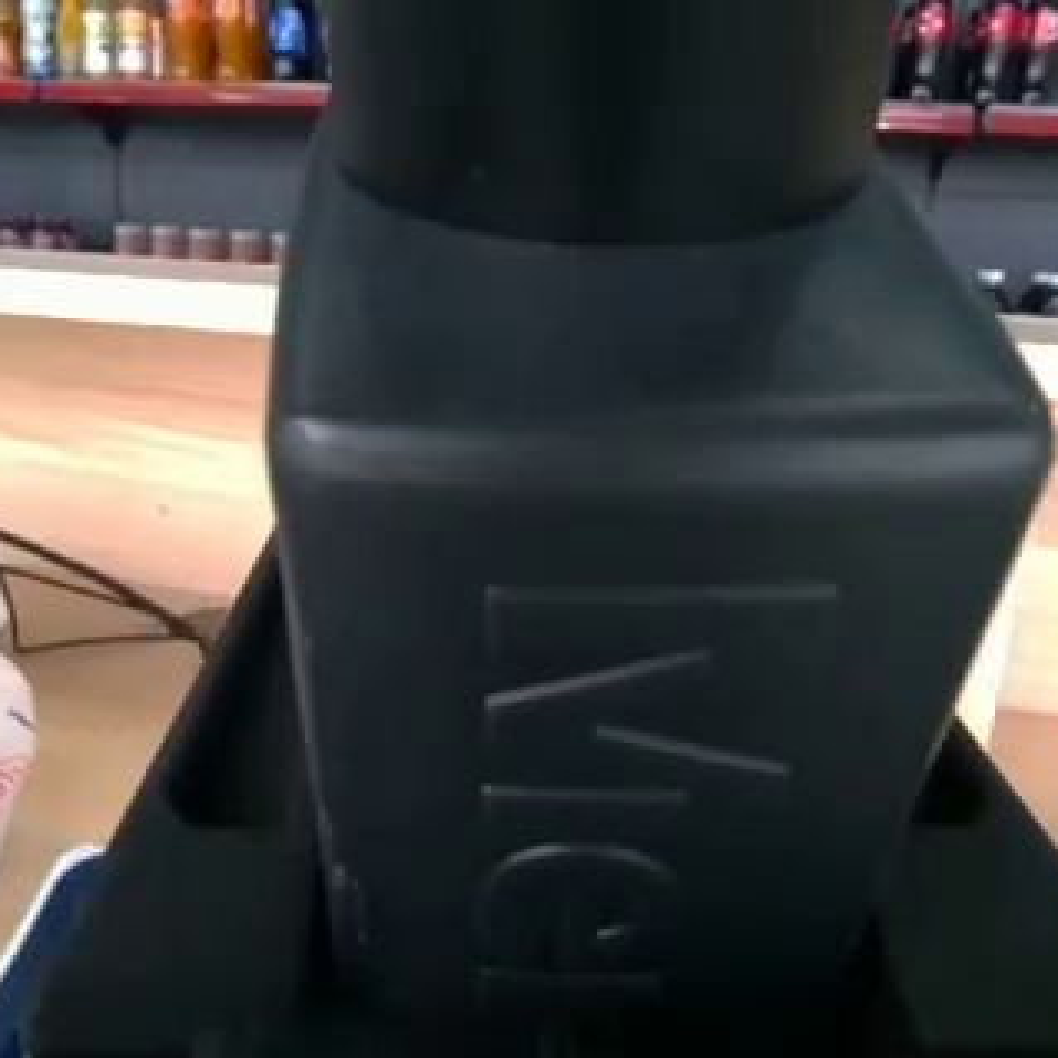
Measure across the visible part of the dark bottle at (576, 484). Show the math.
Actual span ≈ 3.5 cm
Edge pixels: (273, 484), (1039, 484)
Apparent span = 1039 - 273 = 766 px
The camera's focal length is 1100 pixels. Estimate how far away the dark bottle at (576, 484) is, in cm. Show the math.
Depth = focal length × actual span / apparent span = 1100 × 3.5 / 766 = 5.0 cm
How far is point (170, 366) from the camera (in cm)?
55.5
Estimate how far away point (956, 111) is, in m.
1.87
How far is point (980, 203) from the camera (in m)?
1.98
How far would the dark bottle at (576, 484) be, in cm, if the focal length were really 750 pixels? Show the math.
Depth = focal length × actual span / apparent span = 750 × 3.5 / 766 = 3.4 cm
